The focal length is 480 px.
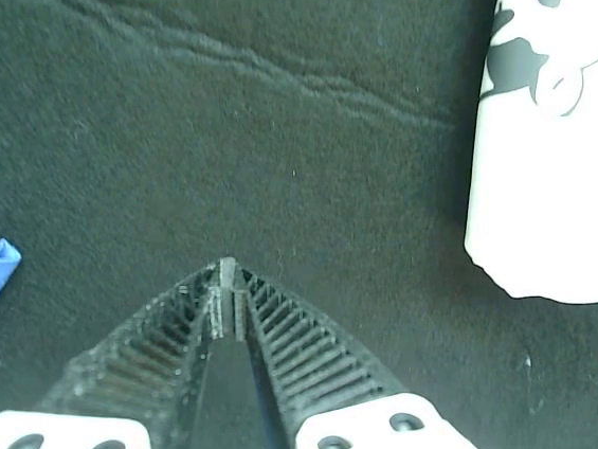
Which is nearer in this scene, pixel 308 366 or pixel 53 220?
pixel 308 366

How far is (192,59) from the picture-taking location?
0.200m

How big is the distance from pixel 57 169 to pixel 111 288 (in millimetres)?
59

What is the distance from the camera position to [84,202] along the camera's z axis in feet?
0.698

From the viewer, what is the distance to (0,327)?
0.225m

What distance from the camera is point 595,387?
0.814 ft

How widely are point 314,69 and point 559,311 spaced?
16.3 centimetres

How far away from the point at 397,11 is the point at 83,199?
0.523 ft

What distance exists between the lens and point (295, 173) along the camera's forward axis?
0.217 meters

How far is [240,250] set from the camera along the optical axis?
0.733 feet

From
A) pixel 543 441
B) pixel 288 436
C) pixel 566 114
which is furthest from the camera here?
pixel 543 441

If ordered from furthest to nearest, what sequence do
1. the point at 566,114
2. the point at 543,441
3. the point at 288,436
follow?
the point at 543,441, the point at 566,114, the point at 288,436

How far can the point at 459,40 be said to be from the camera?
20.7 cm

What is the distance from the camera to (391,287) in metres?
0.233

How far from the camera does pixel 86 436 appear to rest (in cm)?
7.2

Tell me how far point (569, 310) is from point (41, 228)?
0.250m

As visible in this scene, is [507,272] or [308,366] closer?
[308,366]

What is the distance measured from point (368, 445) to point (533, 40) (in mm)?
170

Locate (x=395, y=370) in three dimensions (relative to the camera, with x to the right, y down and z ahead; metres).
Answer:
(0.047, 0.071, 0.241)

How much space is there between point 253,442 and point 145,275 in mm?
106

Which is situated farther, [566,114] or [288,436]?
[566,114]

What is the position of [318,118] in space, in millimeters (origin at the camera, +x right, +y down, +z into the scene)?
(8, -47, 211)

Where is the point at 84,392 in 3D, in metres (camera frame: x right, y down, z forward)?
(-0.037, 0.029, 0.083)
